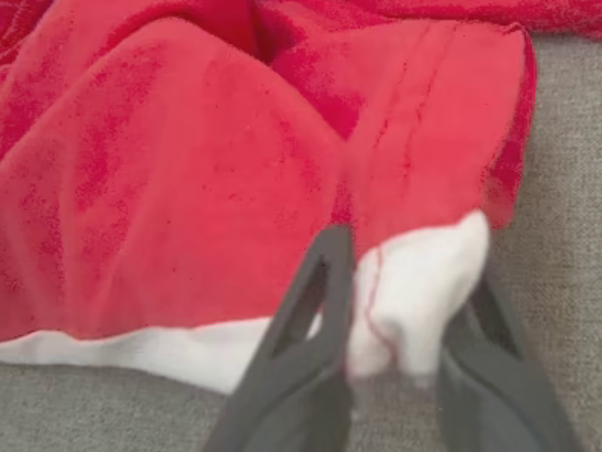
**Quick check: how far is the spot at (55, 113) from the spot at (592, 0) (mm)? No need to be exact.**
around 130 mm

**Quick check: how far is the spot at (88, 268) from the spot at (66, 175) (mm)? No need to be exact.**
around 21 mm

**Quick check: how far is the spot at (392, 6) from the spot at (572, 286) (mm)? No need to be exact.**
around 96 mm

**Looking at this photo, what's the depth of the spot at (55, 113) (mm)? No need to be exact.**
around 175 mm

